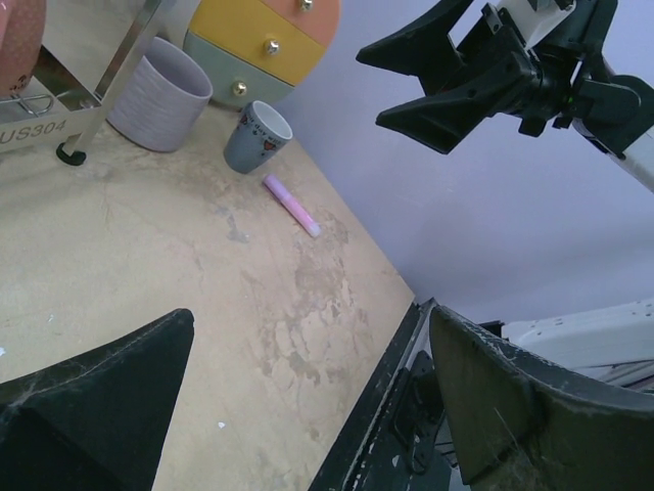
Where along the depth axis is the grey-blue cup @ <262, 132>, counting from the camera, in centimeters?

51.9

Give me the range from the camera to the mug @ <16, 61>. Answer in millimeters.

280

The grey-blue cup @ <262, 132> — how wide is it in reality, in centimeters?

6.2

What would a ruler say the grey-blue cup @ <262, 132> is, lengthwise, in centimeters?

10.2

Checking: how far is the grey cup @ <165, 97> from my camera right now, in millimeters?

414

